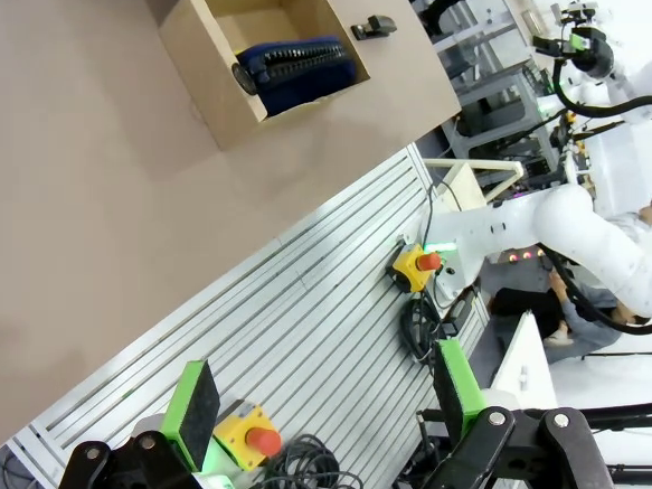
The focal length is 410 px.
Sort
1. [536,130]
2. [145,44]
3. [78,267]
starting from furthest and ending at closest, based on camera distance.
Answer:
[536,130] > [145,44] > [78,267]

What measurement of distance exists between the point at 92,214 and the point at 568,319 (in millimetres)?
2609

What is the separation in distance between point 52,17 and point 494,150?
253.8cm

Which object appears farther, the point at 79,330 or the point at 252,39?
the point at 252,39

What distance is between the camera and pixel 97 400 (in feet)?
1.487

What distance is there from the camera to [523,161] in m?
2.295

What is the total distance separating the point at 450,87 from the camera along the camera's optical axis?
3.081 ft

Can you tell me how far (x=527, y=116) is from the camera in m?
2.101

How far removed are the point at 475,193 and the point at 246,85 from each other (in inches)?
44.55

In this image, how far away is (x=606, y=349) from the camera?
2.359 metres

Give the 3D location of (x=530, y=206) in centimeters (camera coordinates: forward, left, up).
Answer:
(77.7, -42.8, 7.9)

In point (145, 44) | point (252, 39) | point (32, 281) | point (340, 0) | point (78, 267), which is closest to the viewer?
point (32, 281)

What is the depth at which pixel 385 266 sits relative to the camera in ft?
2.832

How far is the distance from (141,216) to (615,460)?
8.652ft

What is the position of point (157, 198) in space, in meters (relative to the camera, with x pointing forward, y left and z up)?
(0.413, 0.183, 0.050)

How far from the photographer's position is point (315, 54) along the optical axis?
1.556 feet

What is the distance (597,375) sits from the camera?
223.3cm

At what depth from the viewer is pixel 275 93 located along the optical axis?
48.4 cm

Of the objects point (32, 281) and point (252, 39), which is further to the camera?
point (252, 39)

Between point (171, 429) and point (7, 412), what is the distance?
1.024 ft

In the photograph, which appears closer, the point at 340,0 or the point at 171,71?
the point at 171,71

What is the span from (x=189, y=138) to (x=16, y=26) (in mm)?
258

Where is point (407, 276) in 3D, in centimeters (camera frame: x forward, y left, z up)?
(84.9, -17.3, -6.9)
